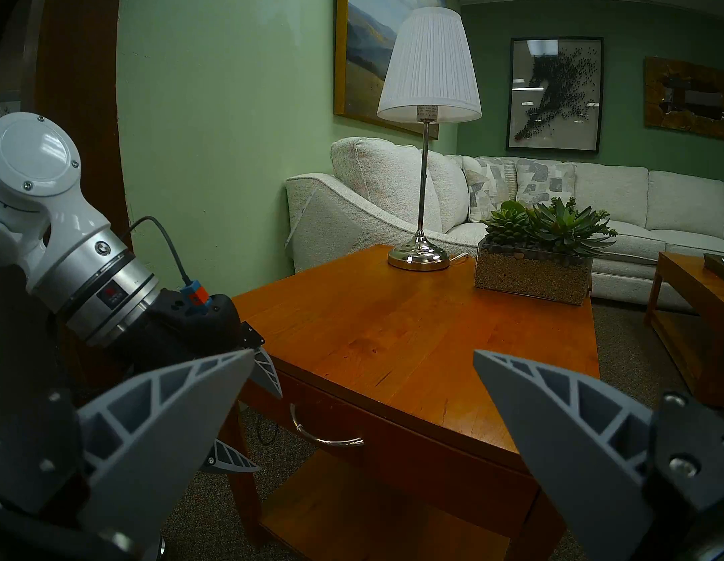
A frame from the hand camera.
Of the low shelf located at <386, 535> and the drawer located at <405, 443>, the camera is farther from the low shelf.
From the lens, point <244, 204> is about 101.3 cm away.
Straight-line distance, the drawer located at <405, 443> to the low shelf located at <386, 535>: 48.9 cm.
